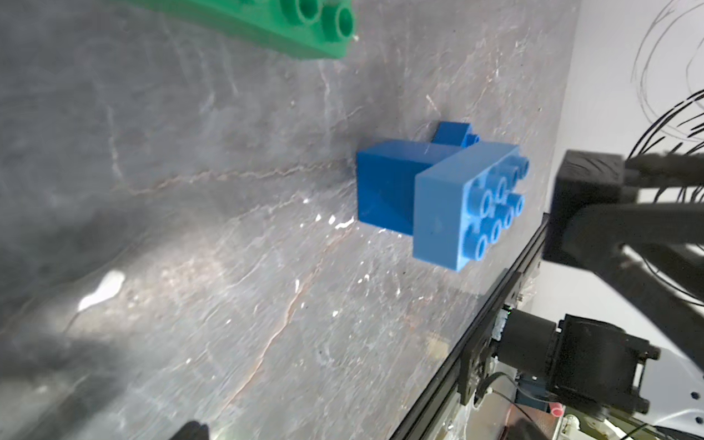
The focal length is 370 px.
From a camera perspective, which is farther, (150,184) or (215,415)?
(215,415)

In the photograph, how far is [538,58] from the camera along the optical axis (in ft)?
1.285

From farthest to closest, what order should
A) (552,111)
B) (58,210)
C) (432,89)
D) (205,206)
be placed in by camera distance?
(552,111) > (432,89) > (205,206) > (58,210)

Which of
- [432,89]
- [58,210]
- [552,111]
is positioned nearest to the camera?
[58,210]

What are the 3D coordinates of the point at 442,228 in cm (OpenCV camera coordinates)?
(3.2, 0.3, 13.3)

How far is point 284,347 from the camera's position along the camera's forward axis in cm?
15.3

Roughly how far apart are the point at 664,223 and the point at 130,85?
148 millimetres

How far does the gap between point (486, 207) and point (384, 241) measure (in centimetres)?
7.7

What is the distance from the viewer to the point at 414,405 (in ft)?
0.987

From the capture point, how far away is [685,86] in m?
0.518

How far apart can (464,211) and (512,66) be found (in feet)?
0.836

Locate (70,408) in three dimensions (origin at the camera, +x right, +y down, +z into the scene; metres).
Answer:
(-0.069, 0.043, 0.091)

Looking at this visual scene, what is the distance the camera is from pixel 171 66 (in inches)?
3.76

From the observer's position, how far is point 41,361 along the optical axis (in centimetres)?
8.5

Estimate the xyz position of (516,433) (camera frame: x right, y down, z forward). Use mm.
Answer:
(38, 47, 86)

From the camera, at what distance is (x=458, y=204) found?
0.417 ft

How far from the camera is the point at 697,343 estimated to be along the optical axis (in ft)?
0.365

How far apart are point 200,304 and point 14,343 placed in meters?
0.044

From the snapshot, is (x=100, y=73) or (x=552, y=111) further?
(x=552, y=111)

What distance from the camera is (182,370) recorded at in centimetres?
11.5

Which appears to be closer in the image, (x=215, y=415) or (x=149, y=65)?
(x=149, y=65)

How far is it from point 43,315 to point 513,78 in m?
0.363

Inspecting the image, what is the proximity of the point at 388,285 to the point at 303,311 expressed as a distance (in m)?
0.074
